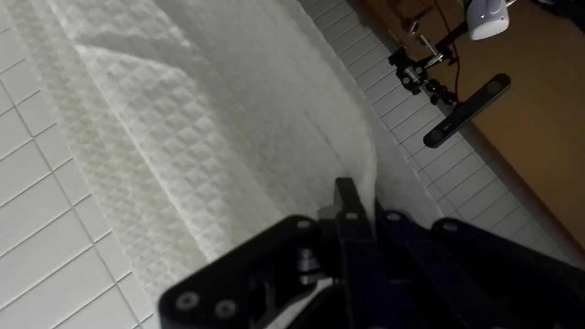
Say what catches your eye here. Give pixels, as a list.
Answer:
- off-white shower curtain [273, 137]

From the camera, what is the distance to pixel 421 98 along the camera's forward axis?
1.613 m

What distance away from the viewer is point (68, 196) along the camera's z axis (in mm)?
561

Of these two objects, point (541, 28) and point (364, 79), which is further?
point (364, 79)

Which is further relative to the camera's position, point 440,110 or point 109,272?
point 440,110

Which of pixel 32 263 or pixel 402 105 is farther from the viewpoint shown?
pixel 402 105

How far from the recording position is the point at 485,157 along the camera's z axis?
152.1 cm

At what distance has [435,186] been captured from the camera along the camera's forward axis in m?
1.516

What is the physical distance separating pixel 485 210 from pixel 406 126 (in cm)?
50.3

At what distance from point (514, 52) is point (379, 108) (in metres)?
0.564

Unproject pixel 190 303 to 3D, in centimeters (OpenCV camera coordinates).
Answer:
(-2.5, 3.4, 8.2)

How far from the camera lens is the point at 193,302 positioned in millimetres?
82

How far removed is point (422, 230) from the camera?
12.0 cm

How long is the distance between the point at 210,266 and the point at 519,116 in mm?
1589

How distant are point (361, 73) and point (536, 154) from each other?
0.821m

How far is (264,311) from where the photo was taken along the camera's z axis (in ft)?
0.328

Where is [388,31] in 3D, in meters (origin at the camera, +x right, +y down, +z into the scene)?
(0.451, -0.626, 1.581)

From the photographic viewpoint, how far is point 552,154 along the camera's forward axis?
131.2cm
